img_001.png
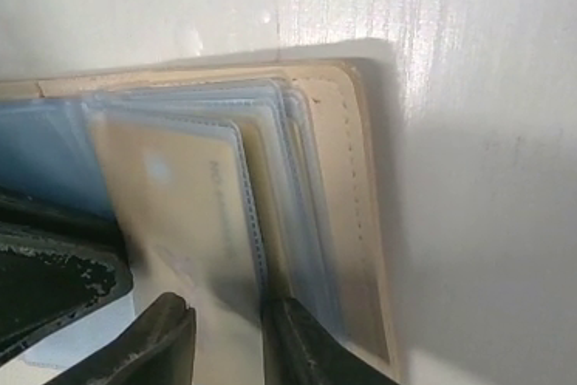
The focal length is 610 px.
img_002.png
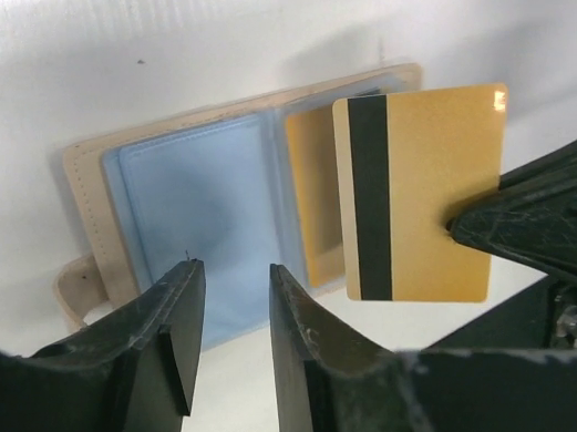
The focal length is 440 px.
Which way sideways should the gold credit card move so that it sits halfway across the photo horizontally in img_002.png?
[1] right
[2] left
[2]
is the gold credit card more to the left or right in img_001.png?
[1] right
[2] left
[2]
